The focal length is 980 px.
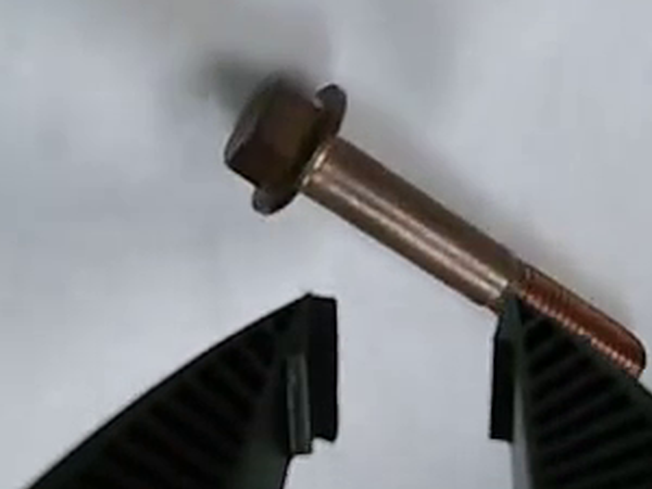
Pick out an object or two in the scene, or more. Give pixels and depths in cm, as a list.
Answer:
- copper bolt (427,227): 14.8 cm

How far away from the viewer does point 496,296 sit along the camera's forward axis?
5.99 inches

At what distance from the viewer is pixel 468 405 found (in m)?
0.172

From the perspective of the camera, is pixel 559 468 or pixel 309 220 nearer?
pixel 559 468

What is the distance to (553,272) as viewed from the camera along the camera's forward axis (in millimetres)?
161

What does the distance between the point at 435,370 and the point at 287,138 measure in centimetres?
5.7

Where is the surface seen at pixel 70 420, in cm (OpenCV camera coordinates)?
(-4.3, 2.9, 17.2)

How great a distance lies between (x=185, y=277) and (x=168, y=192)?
0.59 inches

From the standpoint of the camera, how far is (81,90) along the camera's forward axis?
0.147 meters

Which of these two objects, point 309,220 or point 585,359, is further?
point 309,220

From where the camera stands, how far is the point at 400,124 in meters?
0.150

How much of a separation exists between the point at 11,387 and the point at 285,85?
0.072 meters

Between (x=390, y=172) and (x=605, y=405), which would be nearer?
(x=605, y=405)

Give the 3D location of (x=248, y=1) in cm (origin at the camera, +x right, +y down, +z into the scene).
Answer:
(-1.1, -3.5, 14.1)

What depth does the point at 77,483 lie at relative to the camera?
97mm

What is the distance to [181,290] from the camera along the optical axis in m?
0.162

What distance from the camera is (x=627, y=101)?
14.8 cm

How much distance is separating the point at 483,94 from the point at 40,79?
0.066m
